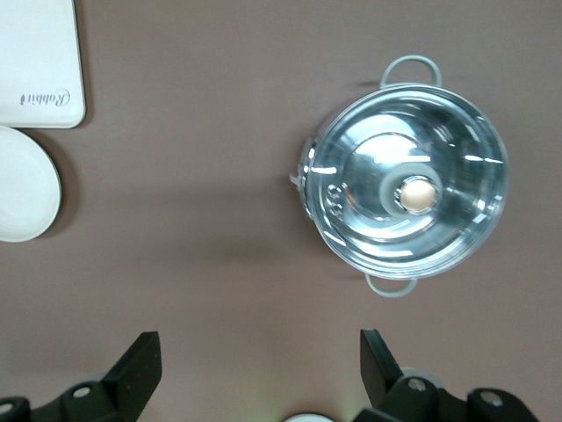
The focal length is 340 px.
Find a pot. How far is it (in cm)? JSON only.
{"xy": [405, 201], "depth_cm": 37.4}
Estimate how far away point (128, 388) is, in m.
0.12
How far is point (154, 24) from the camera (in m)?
0.51
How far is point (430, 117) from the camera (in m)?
0.45
